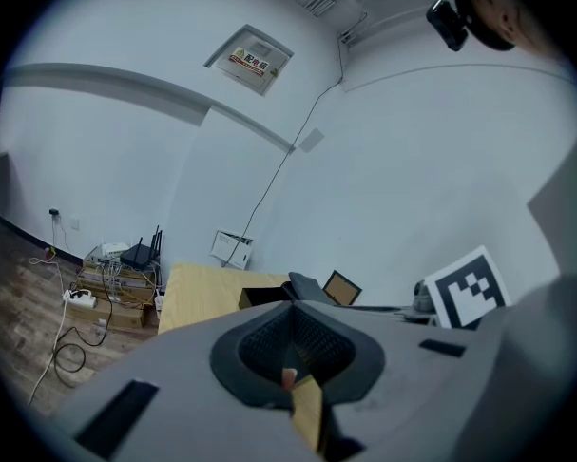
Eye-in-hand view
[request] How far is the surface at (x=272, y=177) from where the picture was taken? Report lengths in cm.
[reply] It's about 102.6 cm away.
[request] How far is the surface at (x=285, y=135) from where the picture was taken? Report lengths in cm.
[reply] It's about 90.0 cm away.
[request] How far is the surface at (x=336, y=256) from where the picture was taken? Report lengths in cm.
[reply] It's about 64.0 cm away.
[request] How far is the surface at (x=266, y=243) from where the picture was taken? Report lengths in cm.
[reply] It's about 108.0 cm away.
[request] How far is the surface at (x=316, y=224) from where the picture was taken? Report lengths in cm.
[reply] It's about 77.3 cm away.
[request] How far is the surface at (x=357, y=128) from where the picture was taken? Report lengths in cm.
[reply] It's about 68.5 cm away.
